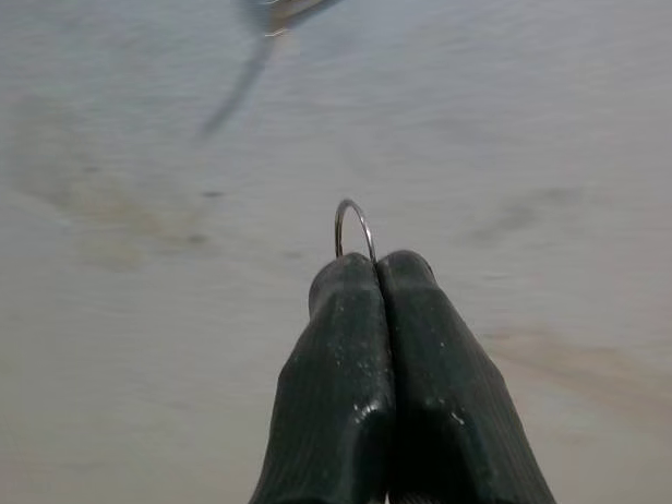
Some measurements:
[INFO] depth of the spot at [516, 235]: 20.0 cm
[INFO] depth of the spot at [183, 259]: 22.1 cm
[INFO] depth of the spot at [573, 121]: 18.3 cm
